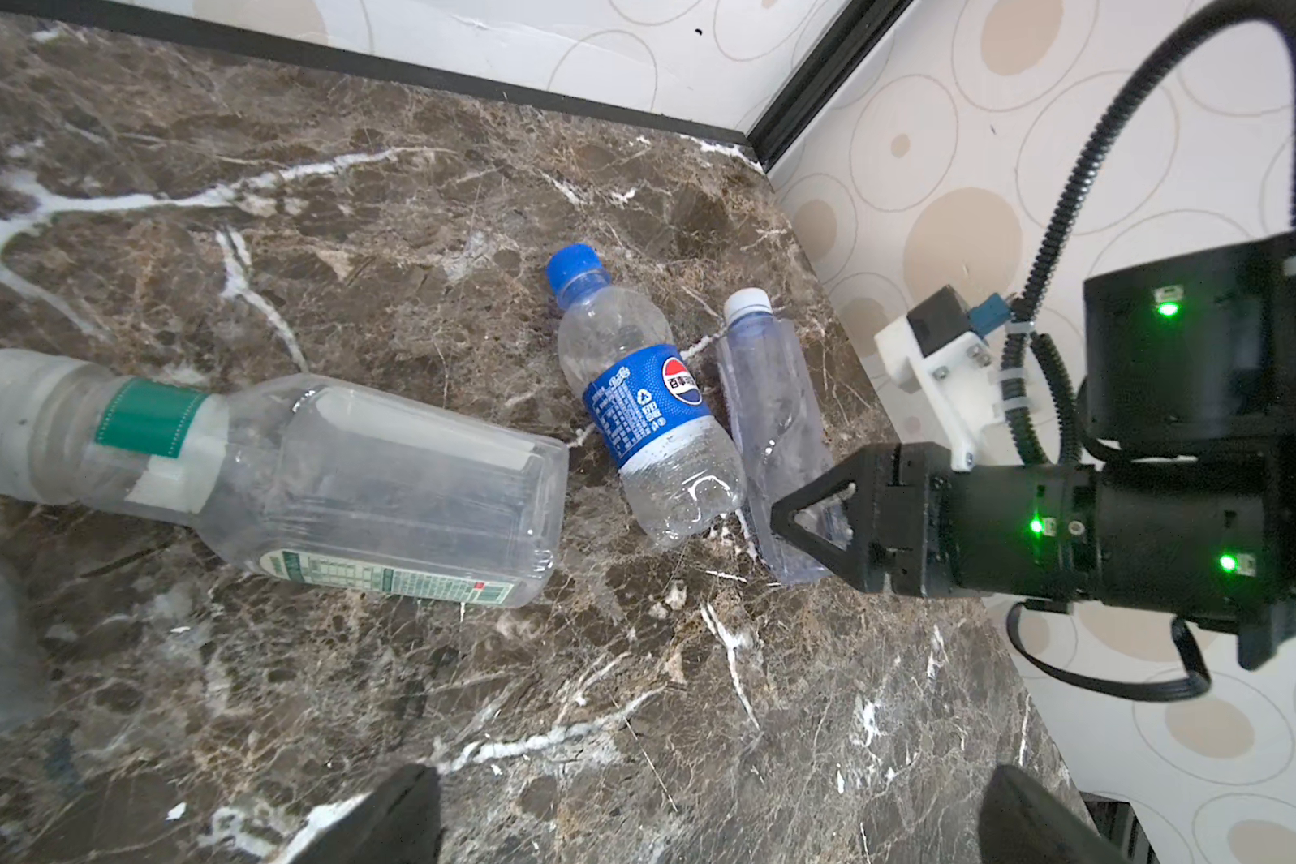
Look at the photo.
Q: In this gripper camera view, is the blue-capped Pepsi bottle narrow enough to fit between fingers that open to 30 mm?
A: no
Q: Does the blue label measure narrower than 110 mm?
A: yes
